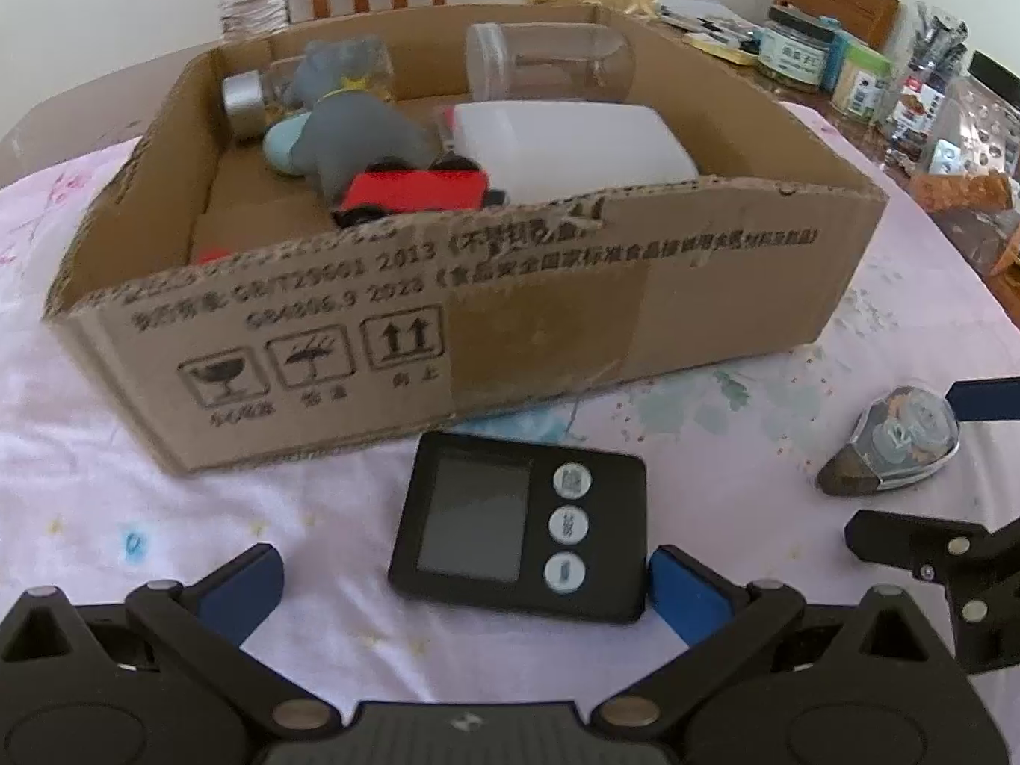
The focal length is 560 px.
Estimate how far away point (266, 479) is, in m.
0.163
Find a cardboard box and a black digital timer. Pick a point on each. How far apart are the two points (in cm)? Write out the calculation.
Cardboard box: pixel (316, 339), depth ~ 13.0 cm
Black digital timer: pixel (503, 524), depth ~ 14.7 cm
Gap across the image ~ 6.6 cm
Depth gap = 14.7 - 13.0 = 1.7 cm
Distance = sqrt(gap across the image**2 + depth gap**2) = sqrt(6.6**2 + 1.7**2) = 6.8 cm
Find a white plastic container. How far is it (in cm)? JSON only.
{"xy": [536, 150], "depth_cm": 17.2}
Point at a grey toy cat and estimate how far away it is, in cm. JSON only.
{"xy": [350, 130], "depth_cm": 19.2}
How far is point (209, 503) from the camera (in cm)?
15.8
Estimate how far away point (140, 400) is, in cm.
12.9
